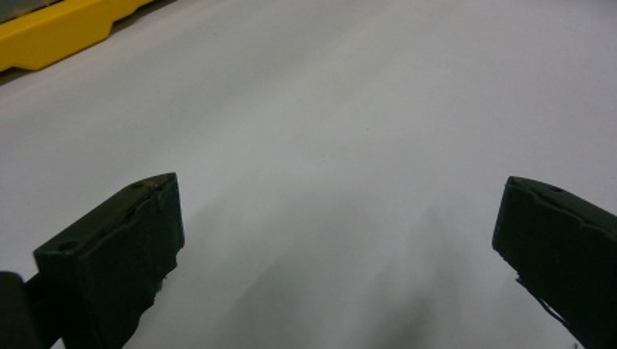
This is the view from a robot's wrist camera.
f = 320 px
The spot at pixel (224,63) lies at roughly 0.204 m from the camera.
For the spot at pixel (72,143) versus the spot at pixel (543,246), closer to the camera is the spot at pixel (543,246).
The offset in depth of the spot at pixel (533,18) relative to the spot at pixel (72,137) is 0.075 m.
Straight-line distance, the spot at pixel (533,18) to the spot at pixel (543,246): 0.245 m.
Between the spot at pixel (160,198) and the spot at pixel (418,70), the distance is 0.179 m.
The depth of the spot at pixel (160,198) is 0.074 m.
The spot at pixel (418,70) is at a depth of 0.200 m.
